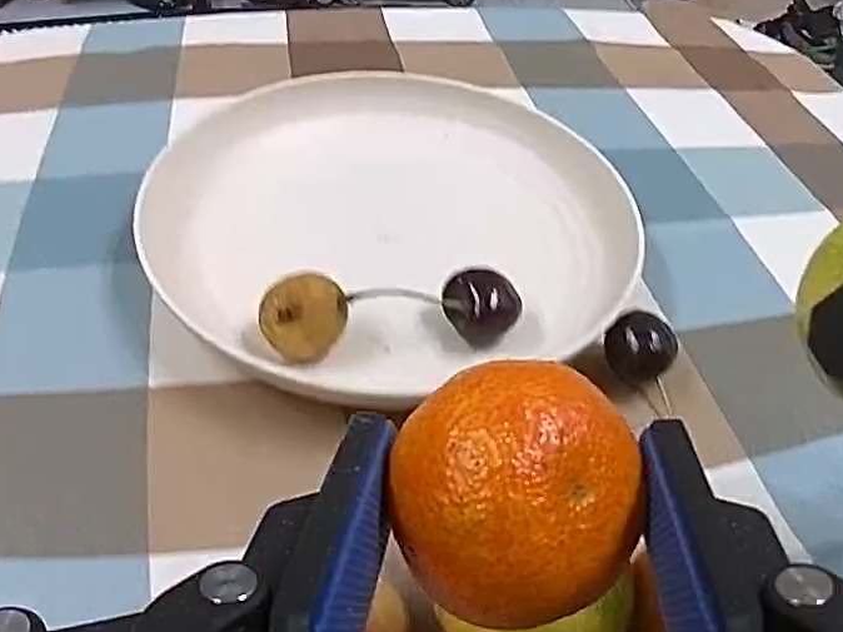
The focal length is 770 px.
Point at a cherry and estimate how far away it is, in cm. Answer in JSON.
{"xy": [482, 305], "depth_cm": 30.0}
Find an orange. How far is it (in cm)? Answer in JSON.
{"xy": [515, 493], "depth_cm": 10.0}
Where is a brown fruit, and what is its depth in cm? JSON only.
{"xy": [303, 314], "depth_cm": 27.2}
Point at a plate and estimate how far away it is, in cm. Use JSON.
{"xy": [413, 130], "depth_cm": 41.6}
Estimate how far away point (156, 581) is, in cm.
20.9
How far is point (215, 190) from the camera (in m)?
0.357
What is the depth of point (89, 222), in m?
0.333
